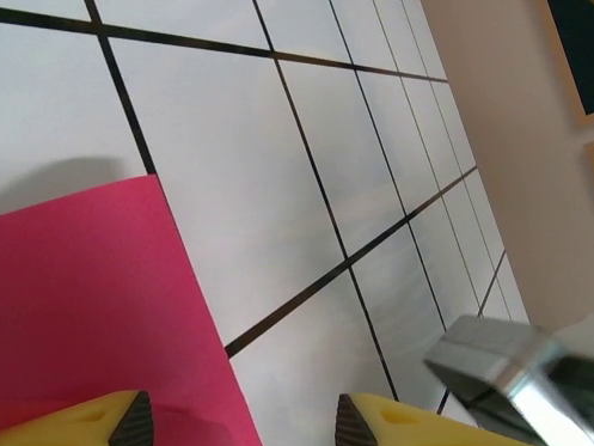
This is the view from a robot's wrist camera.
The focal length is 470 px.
How does the arm need to move the fingertips, in the gripper frame, to reach the pink sheet @ <62, 301>? In cm, please. Number only. Positive means left and up and forward.
Answer: [+3.9, +1.6, +1.6]
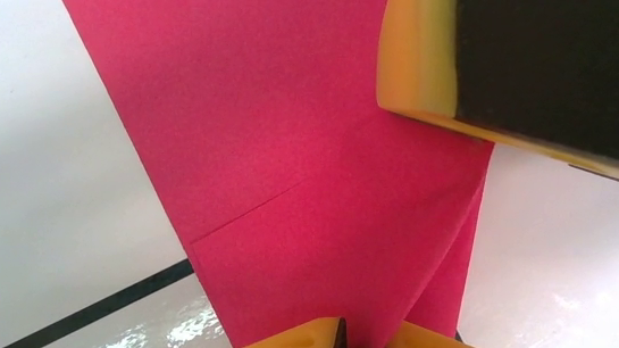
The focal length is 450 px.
How does the arm need to move the fingertips, in the gripper frame, to reach the paper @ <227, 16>? In cm, please. Number only. Positive means left and up and forward.
Answer: [+3.5, +5.7, +5.5]
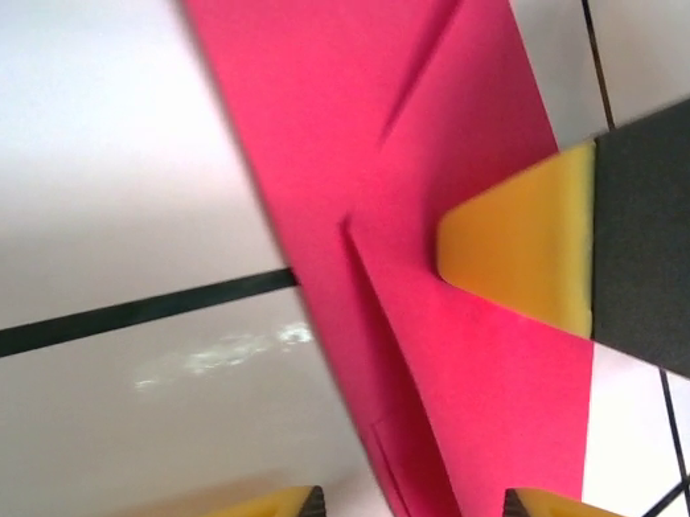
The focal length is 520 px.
How does the arm need to move the fingertips, in the gripper frame, to reach the pink sheet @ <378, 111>? In cm, please. Number only. Use signs: + is left and up and forward.
Answer: [+0.8, +6.2, +5.6]
